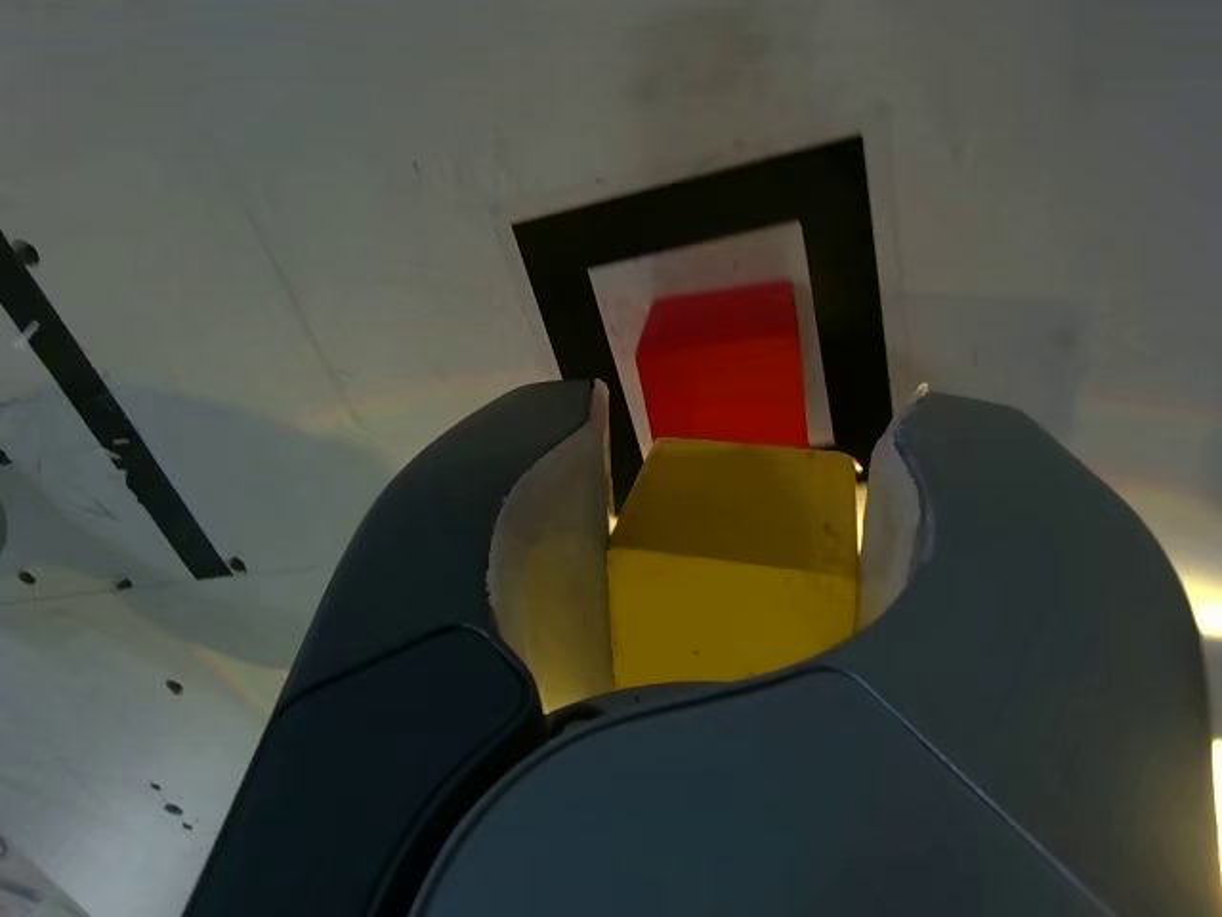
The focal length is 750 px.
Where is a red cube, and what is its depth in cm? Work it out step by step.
Pixel: (718, 352)
Edge pixels: (639, 374), (801, 363)
Size in pixels = sqrt((801 - 639)**2 + (374 - 363)**2) = 162 px
Physical size ~ 4.0 cm
Depth = focal length * physical size / size in pixels = 750 * 4.0 / 162 = 18.5 cm
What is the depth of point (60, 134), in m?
0.225
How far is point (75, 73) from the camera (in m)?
0.214
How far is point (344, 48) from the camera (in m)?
0.198
